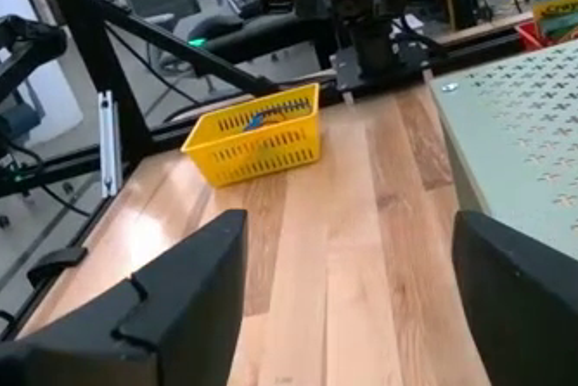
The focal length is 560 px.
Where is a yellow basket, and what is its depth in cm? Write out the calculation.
Position in the image: (234, 151)
Opposite edges: (189, 157), (317, 121)
Span in pixels = √((317 - 189)² + (157 - 121)²) = 133 px
Real span ≈ 14.4 cm
Depth = focal length × real span / span in pixels = 560 × 14.4 / 133 = 60.6 cm
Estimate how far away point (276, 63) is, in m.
1.191
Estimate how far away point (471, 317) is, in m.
0.097
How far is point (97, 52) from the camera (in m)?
0.755
